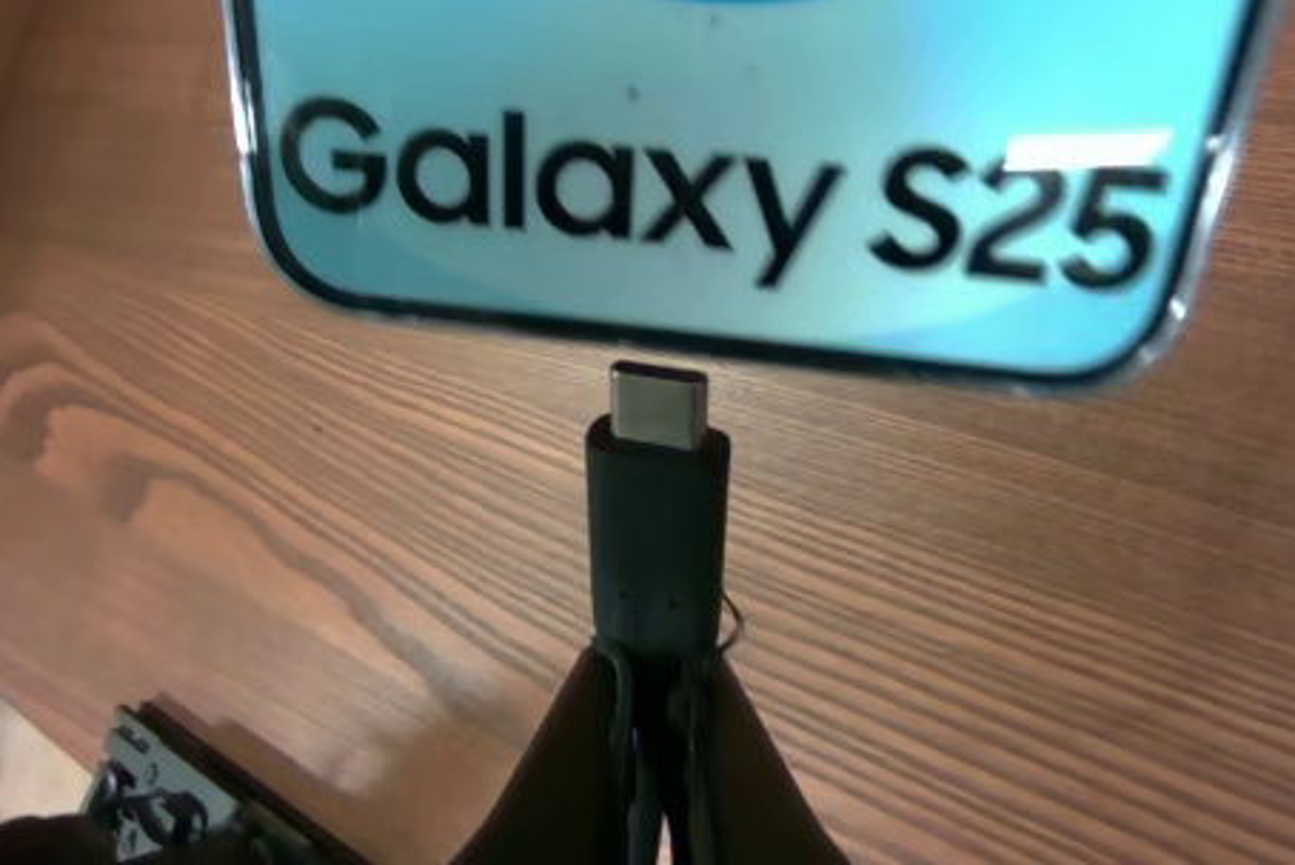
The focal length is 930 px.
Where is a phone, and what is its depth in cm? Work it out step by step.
Pixel: (782, 98)
Edge pixels: (235, 112), (1247, 112)
Size in pixels = 1247 - 235 = 1012 px
Physical size ~ 6.9 cm
Depth = focal length * physical size / size in pixels = 930 * 6.9 / 1012 = 6.3 cm
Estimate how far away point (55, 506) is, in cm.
61.5
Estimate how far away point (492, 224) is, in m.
0.067
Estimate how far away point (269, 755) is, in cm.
48.3
